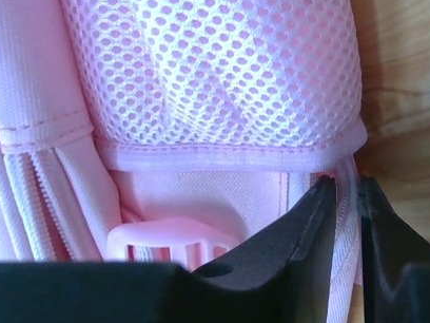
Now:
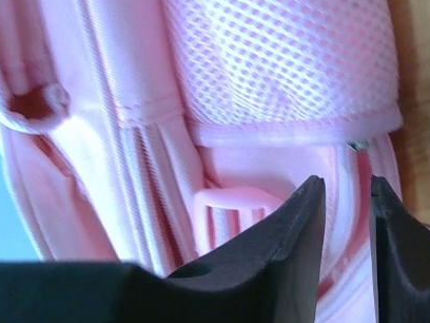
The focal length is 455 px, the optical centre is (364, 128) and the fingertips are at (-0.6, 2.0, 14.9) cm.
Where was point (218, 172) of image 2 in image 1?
[139, 200]
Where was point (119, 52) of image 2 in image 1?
out of view
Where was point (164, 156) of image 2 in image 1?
[66, 187]
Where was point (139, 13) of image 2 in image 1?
[23, 8]
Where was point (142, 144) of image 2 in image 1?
[35, 173]
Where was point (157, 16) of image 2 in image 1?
[52, 8]
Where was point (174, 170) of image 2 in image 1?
[80, 203]
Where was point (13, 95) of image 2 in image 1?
out of view
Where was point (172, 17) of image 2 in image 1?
[75, 11]
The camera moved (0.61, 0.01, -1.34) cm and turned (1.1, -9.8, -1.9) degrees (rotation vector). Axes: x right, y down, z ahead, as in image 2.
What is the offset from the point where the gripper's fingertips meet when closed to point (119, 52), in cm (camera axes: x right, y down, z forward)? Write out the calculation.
In image 1: out of view, so can't triangulate
Depth ≈ 15.8 cm
Right of the camera = (x - centre x) × depth / focal length = (119 - 364) × 15.8 / 455 = -8.5 cm
Down from the camera = (y - centre y) × depth / focal length = (52 - 128) × 15.8 / 455 = -2.6 cm
From the fingertips = (right, down, depth) - fingertips = (-8.5, -2.6, 15.8) - (-0.6, 2.0, 14.9) = (-7.9, -4.6, 0.9) cm
Is that point where the fingertips would close? no
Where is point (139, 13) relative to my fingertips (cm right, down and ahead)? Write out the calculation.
In image 1: (23, 8)
Lens distortion: small
With the camera's turn undone = (23, 8) rotated by (-1.1, 9.8, 1.9) degrees = (136, 20)
Shift in y = 20 - 13 = 7 px, too small to triangulate
Depth ≈ 16.0 cm
Right of the camera = (x - centre x) × depth / focal length = (139 - 364) × 16.0 / 455 = -7.9 cm
Down from the camera = (y - centre y) × depth / focal length = (13 - 128) × 16.0 / 455 = -4.0 cm
From the fingertips = (right, down, depth) - fingertips = (-7.9, -4.0, 16.0) - (-0.6, 2.0, 14.9) = (-7.3, -6.0, 1.1) cm
Is that point where the fingertips would close? no
